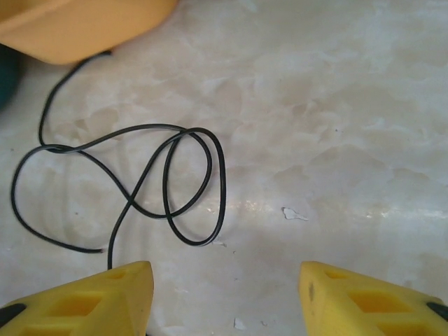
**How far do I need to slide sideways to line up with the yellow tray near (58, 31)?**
Left by 106 mm

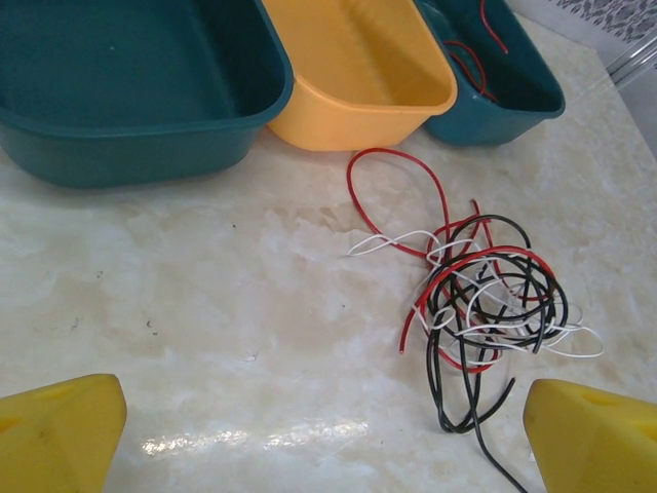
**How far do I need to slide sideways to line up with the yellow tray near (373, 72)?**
Right by 46 mm

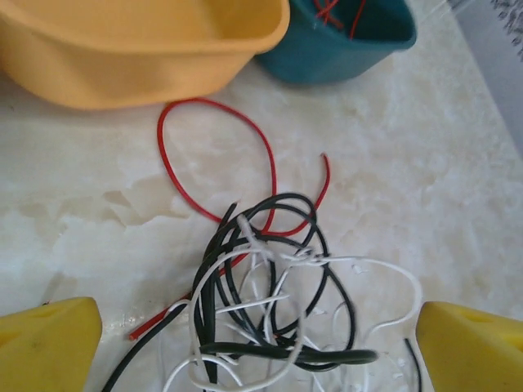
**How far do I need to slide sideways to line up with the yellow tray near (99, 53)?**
Left by 61 mm

